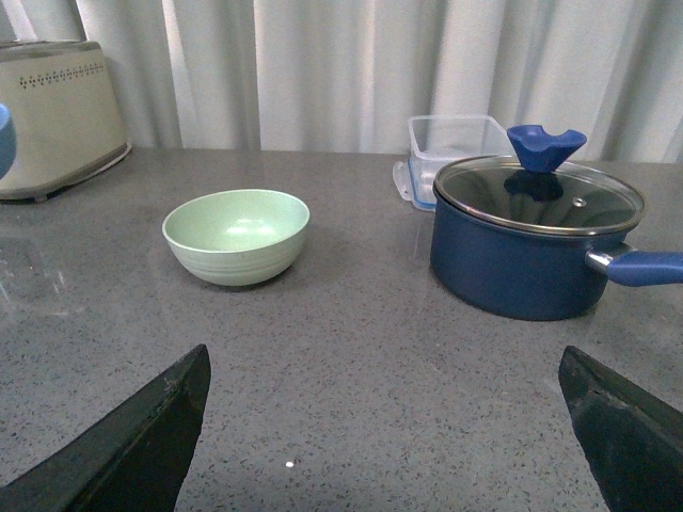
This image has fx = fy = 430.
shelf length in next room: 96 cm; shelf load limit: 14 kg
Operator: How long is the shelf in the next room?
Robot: 96 cm
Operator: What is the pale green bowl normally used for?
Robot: It is normally used for holding or serving food.
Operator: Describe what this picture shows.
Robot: A speckled grey surface holds a pale green bowl, a navy pot with a glass lid, a clear plastic container and a cream-coloured appliance, with a white curtain behind and dark gripper fingers in front.
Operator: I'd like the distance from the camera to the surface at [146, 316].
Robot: about 36.1 cm
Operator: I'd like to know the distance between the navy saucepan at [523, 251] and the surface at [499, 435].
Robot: about 13.5 cm
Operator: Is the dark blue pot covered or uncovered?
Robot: Covered with a lid
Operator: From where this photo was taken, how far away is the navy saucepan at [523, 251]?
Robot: about 31.7 cm
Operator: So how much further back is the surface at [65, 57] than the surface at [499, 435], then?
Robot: about 32.3 cm
